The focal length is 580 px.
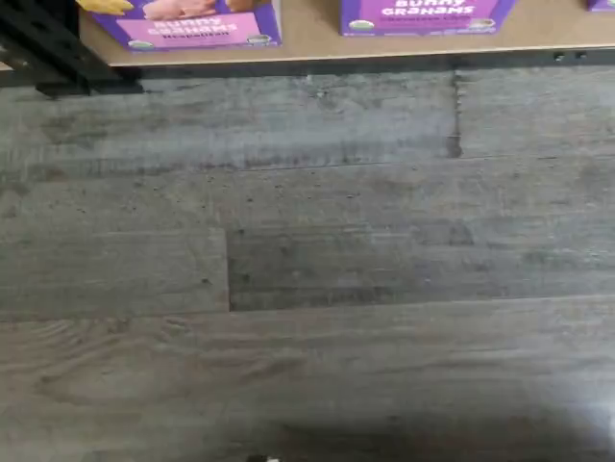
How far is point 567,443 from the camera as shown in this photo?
566mm

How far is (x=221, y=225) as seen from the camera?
0.592 m

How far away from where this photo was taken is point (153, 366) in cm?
58.9

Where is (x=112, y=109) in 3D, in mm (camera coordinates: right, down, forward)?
(-210, -137, 604)

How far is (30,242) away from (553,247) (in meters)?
0.529

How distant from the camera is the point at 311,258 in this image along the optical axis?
0.586m

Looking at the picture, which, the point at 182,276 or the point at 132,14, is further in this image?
the point at 182,276

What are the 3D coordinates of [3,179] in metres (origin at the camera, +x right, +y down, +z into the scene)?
(-0.324, -0.064, 0.605)

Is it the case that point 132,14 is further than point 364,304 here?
No

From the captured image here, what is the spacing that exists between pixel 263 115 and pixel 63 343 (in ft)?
1.011

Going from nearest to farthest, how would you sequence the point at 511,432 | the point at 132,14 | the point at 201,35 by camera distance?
the point at 132,14 < the point at 201,35 < the point at 511,432

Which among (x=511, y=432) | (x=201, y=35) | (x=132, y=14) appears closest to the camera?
(x=132, y=14)

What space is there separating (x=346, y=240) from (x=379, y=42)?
189 mm

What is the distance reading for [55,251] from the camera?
1.963 feet

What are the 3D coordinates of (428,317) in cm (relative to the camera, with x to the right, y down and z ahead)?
(11.2, 7.5, 57.8)

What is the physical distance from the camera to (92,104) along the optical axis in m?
0.606

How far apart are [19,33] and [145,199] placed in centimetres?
19.3

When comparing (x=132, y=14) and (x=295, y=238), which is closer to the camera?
(x=132, y=14)

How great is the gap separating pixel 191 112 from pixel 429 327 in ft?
1.071

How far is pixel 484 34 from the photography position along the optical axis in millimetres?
521

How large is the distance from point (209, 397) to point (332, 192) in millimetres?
241

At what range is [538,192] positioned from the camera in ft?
1.903

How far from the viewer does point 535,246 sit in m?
0.577
